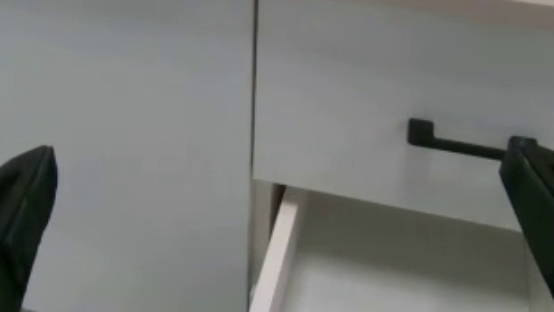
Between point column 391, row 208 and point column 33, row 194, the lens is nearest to point column 33, row 194.
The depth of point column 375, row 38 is 46cm.
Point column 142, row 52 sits 52cm from the camera.
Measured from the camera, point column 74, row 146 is 62cm away.
